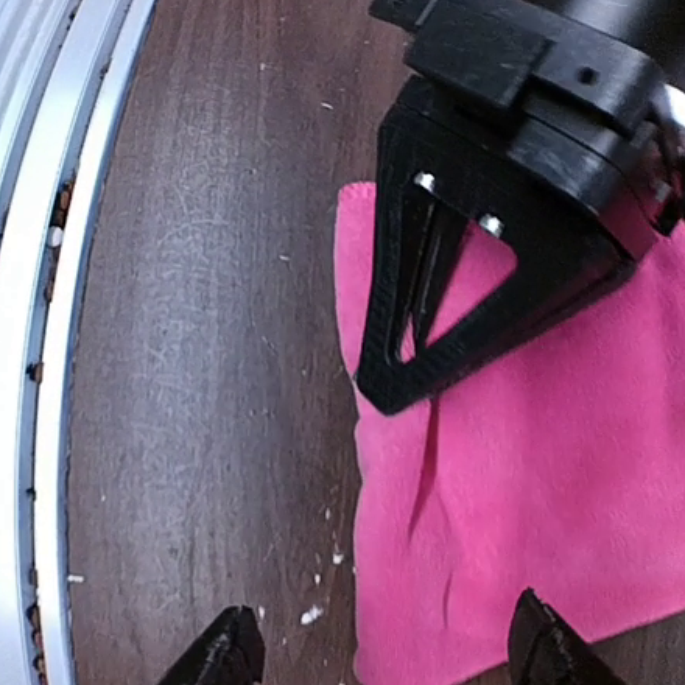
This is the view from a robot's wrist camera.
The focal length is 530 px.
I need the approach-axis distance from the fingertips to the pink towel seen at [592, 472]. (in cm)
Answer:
6.8
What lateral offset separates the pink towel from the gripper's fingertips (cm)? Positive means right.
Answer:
6.7
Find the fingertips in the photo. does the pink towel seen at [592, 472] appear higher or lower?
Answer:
higher
